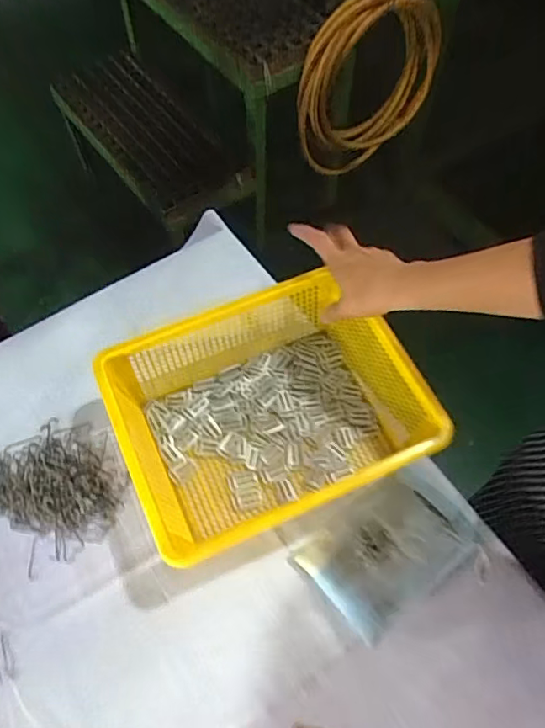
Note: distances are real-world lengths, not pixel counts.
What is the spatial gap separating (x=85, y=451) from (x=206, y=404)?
0.150 meters

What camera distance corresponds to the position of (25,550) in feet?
1.797

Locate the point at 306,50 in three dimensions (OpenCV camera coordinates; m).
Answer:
(0.074, -0.676, 1.208)

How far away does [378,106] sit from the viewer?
1.431m

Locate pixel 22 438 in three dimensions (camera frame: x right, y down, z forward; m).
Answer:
(-0.302, 0.091, 0.629)

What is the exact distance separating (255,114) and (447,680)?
3.898 ft

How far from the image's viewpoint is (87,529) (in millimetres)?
557

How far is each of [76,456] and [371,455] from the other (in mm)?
340

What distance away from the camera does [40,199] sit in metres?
1.710

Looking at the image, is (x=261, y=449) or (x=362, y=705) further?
(x=261, y=449)

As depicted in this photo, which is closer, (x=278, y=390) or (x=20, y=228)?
(x=278, y=390)

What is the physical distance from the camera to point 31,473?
1.915ft

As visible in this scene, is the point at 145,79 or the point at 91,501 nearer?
the point at 91,501

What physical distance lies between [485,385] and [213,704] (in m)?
1.066

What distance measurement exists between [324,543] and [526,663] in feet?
0.746

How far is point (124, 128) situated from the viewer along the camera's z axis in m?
1.410

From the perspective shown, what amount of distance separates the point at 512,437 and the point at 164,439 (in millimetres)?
994

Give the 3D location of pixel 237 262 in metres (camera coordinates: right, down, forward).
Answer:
(-0.049, -0.141, 0.755)

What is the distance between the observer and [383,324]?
564mm

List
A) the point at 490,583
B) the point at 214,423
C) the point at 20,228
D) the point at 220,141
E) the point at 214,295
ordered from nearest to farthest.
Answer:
the point at 490,583 → the point at 214,423 → the point at 214,295 → the point at 220,141 → the point at 20,228

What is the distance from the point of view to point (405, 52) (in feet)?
4.463

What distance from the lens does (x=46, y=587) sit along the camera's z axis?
1.741ft

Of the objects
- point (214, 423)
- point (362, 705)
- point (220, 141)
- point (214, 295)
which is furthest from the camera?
point (220, 141)
